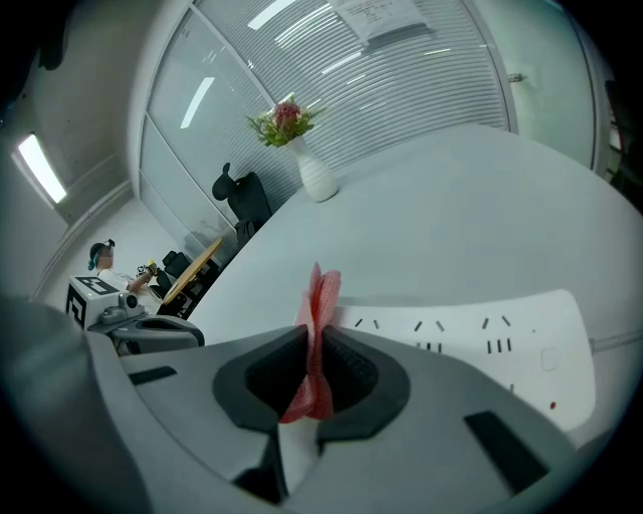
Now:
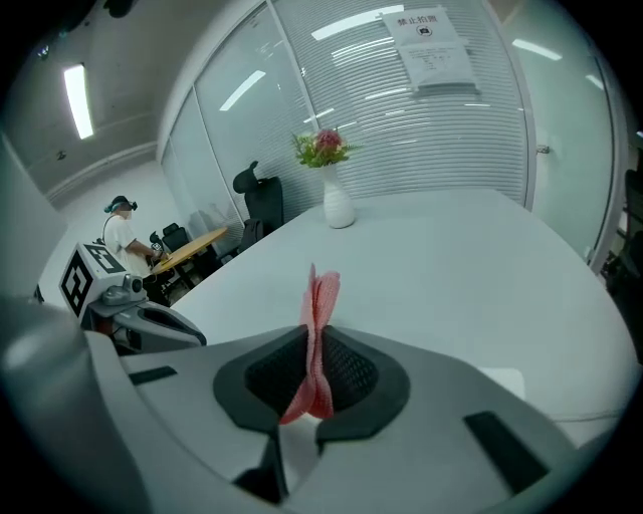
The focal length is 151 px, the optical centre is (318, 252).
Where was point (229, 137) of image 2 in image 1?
[197, 149]
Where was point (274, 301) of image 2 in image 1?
[272, 289]
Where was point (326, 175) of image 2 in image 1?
[295, 149]
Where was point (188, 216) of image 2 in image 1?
[182, 240]
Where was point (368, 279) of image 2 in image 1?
[363, 237]
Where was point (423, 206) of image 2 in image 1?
[406, 156]
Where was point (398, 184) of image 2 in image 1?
[376, 144]
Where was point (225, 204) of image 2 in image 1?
[214, 217]
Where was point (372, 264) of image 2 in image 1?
[364, 222]
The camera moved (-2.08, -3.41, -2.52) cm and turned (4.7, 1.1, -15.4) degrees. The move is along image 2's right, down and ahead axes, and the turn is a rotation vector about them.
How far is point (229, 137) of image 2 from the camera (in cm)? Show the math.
Match in image 1: (197, 149)
Lens distortion: too large to triangulate
Estimated depth ~ 102.4 cm
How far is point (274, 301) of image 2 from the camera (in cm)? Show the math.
Match in image 1: (272, 289)
Lens distortion: small
With the camera's turn undone = (272, 289) rotated by (-4.7, -1.1, 15.4) degrees = (258, 288)
Shift in x = 258 - 274 = -16 px
Pixels from centre = 258 - 318 = -60 px
Depth = (focal length * move right - pixels from centre * move ahead) / shift = (151 * (-2.08) - (-60) * (-2.52)) / (-16) = (-314.08 - 151.2) / (-16) = -465.28 / (-16) = 29.1 cm
